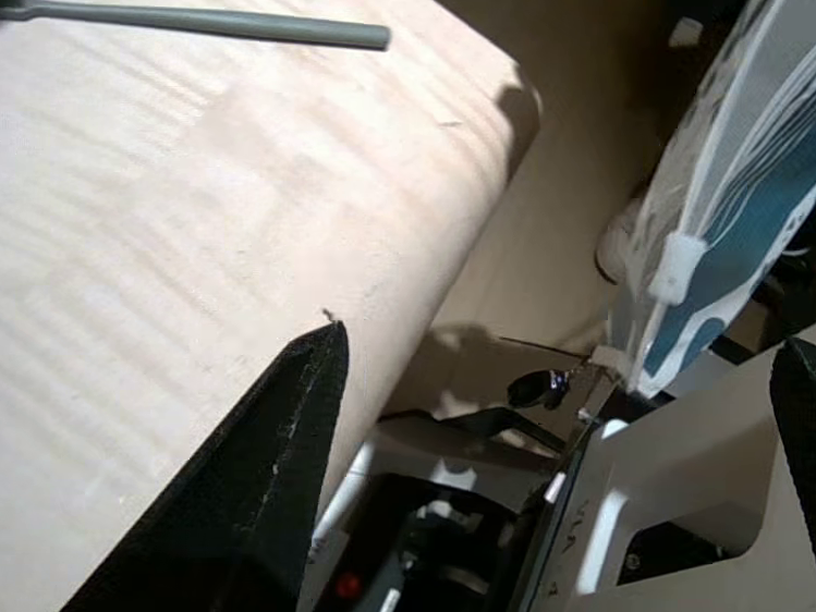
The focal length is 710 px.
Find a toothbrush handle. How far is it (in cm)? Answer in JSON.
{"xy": [215, 22], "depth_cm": 31.4}
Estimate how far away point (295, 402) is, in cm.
10.4
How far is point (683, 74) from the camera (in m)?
1.637
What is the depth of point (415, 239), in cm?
32.8
